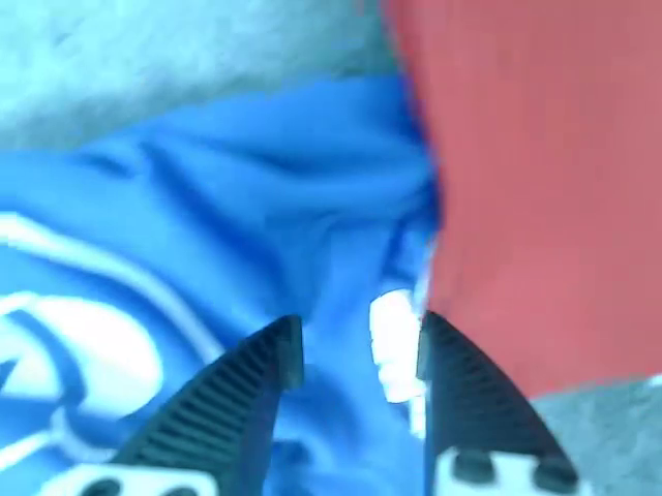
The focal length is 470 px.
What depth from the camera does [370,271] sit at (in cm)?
13.1

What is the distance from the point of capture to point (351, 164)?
0.397ft

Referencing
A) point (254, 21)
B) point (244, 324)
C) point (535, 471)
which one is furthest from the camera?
point (244, 324)

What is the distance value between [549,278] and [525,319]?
1.5 cm

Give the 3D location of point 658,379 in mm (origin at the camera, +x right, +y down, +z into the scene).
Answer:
(114, 45, 161)

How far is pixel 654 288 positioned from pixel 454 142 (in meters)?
0.082

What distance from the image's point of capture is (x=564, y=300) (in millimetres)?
145

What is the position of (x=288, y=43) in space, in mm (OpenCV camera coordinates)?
(-10, -50, 115)

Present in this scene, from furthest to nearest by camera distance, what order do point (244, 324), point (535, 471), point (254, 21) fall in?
1. point (244, 324)
2. point (254, 21)
3. point (535, 471)

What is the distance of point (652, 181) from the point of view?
13.1 centimetres

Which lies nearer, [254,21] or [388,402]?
[254,21]

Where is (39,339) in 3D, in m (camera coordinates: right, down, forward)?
(-0.084, 0.026, 0.136)

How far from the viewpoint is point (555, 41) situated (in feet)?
0.381

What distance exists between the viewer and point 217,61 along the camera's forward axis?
4.59 inches

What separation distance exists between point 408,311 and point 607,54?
8.5cm

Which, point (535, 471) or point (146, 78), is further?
point (146, 78)

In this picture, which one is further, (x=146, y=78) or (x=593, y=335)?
(x=593, y=335)

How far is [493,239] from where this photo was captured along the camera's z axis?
0.133 metres

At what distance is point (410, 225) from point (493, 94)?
0.040 m

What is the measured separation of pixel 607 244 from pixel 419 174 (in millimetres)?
63

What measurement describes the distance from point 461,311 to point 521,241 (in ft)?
0.088

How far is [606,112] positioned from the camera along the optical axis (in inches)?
4.87

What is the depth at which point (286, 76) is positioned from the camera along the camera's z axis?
0.387 feet
